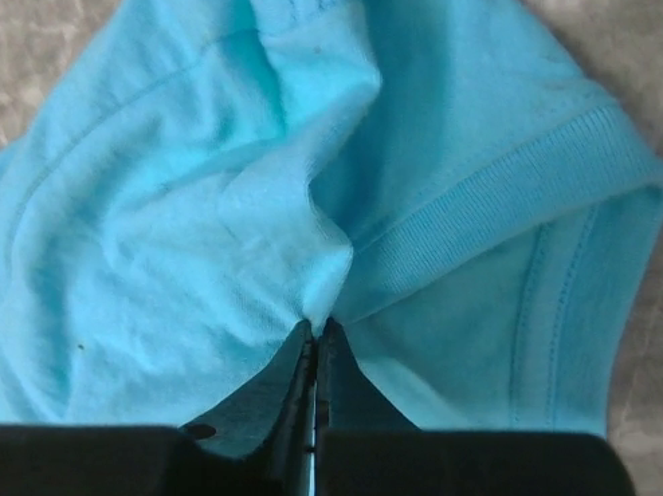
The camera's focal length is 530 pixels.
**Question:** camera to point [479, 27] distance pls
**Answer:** about 10.9 cm

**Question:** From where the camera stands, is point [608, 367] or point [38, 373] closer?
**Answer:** point [608, 367]

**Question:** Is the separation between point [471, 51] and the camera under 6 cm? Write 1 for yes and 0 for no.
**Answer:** 0

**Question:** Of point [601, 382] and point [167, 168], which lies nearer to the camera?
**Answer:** point [601, 382]

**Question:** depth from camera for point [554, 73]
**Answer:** about 10.6 cm

